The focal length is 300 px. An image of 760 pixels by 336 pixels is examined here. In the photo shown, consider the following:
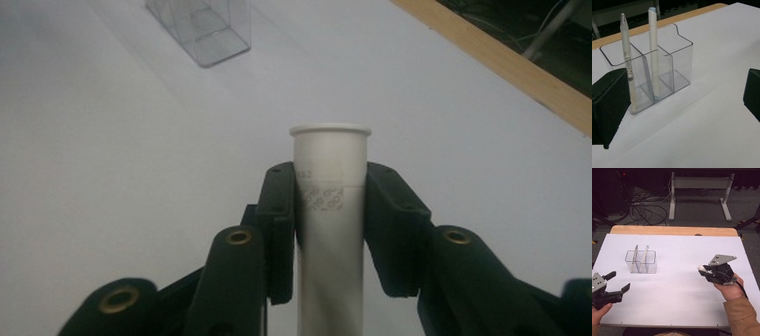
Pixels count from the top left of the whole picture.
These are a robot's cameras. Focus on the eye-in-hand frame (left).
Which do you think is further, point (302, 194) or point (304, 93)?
point (304, 93)

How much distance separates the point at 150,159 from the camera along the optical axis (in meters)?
0.234

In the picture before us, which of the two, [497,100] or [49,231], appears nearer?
[49,231]

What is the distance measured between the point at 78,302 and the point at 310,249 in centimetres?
17.2

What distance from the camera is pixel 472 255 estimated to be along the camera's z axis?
0.062 meters

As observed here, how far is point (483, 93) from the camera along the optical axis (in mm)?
317

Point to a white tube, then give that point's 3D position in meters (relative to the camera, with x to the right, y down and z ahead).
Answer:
(330, 210), at (0.009, 0.011, 0.081)

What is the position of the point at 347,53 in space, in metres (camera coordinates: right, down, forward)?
(0.056, -0.125, 0.328)

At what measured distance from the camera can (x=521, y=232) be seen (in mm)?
234

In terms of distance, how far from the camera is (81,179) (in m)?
0.219

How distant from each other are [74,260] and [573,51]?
87.89 inches

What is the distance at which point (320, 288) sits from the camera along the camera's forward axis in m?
0.084

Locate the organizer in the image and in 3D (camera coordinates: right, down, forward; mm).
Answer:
[202,26], at (-81, -124, 265)

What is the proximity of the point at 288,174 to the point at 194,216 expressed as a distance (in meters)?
0.147

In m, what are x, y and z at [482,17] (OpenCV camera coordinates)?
(1.043, -0.843, 1.675)

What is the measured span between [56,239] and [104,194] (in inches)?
1.52

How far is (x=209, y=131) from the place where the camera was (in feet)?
0.832

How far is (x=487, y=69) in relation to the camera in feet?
1.115

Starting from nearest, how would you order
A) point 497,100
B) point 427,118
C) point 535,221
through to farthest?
point 535,221, point 427,118, point 497,100
